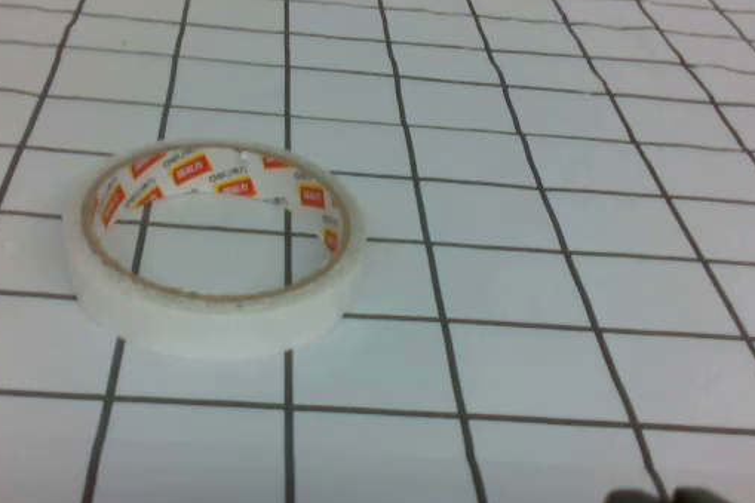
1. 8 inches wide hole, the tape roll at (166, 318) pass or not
Yes.
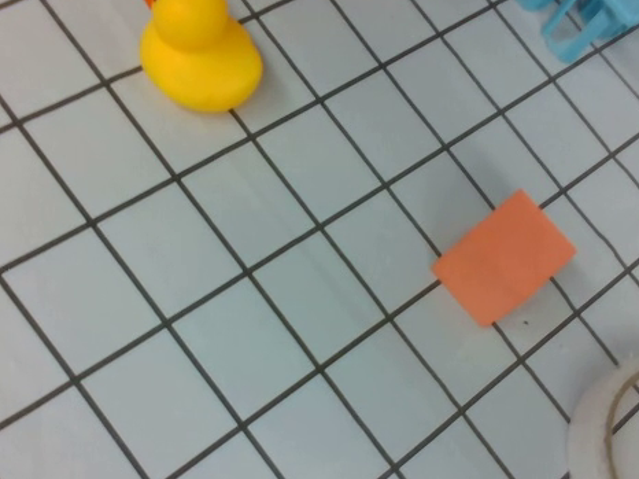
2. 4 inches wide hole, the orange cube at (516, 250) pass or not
Yes.
